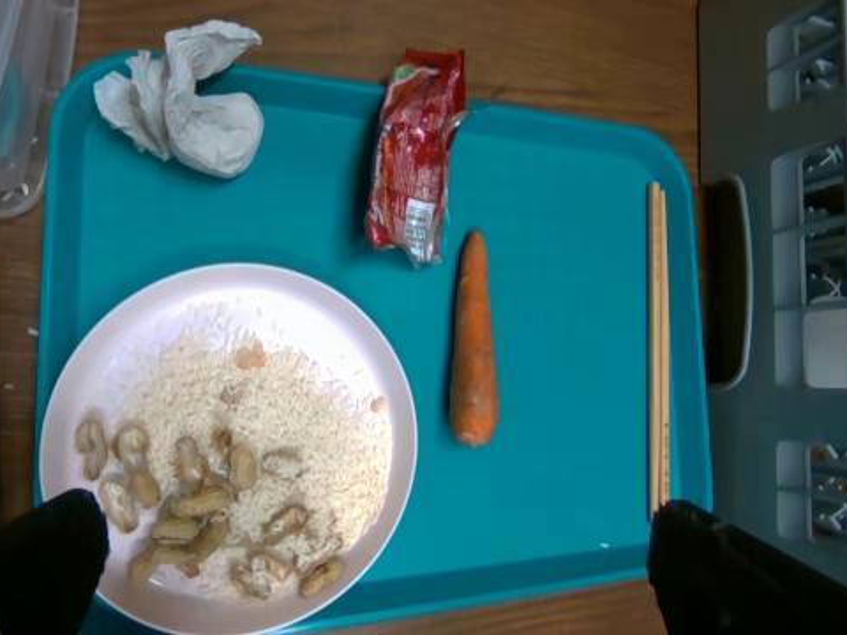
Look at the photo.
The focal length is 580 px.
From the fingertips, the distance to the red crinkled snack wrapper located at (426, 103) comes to 29.2 centimeters.
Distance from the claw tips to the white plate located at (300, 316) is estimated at 22.6 centimeters.
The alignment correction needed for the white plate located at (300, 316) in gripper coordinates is 4.3 centimeters left and 6.5 centimeters down.
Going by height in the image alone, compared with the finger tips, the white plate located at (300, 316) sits higher.
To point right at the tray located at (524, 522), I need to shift 9.2 centimeters right and 20.2 centimeters down.
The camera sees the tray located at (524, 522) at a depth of 36.1 centimeters.
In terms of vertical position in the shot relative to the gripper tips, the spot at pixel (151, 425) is further up.
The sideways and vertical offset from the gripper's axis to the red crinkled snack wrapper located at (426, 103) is 2.8 centimeters right and 3.8 centimeters up.
